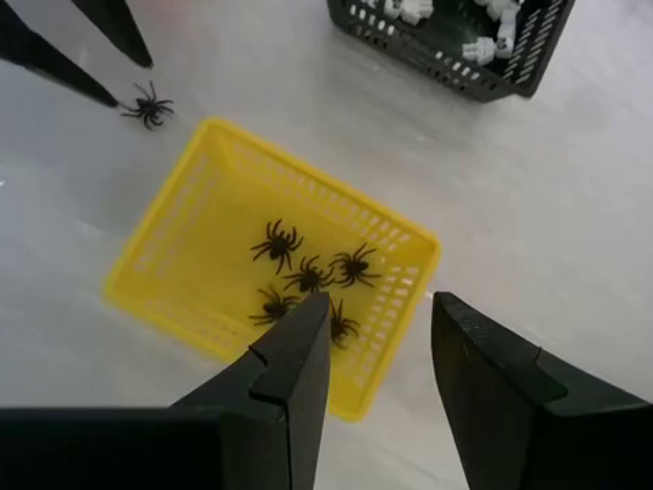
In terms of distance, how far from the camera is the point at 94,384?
11.01 inches

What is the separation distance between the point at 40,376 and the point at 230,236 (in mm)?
142

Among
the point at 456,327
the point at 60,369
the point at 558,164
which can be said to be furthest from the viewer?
the point at 558,164

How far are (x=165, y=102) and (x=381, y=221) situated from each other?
16.8 centimetres

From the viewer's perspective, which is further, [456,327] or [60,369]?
[60,369]

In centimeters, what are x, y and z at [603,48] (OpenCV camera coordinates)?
(22.2, -15.7, 34.1)

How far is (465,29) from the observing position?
323 mm

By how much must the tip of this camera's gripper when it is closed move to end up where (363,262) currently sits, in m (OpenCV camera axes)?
(0.009, -0.007, 0.189)

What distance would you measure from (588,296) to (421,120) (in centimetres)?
17.9

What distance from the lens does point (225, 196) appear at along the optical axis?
0.293 metres

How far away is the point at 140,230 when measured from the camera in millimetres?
236

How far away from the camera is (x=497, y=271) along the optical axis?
31.2 cm

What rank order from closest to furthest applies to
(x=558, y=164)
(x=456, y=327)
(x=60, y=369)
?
(x=456, y=327) < (x=60, y=369) < (x=558, y=164)

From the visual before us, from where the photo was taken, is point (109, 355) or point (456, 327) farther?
point (109, 355)

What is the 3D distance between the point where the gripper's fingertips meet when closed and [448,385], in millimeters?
22

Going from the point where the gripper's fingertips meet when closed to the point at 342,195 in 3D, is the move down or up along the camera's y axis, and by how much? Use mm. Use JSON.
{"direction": "up", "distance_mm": 47}

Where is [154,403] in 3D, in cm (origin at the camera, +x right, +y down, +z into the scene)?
(-10.7, 9.9, 28.2)

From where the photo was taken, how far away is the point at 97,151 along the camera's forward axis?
0.295 metres

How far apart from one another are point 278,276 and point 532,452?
24.0 cm

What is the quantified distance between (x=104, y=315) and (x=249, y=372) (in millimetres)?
253

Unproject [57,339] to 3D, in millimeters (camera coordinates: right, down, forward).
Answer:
(-166, 58, 281)

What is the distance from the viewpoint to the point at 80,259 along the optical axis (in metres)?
0.287

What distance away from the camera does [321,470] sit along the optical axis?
0.938 ft

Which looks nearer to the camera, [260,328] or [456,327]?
[456,327]

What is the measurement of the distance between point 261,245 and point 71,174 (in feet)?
0.428

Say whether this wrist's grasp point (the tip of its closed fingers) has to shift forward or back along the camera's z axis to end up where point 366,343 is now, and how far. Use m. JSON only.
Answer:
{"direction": "forward", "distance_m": 0.167}

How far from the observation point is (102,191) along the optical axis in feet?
0.962
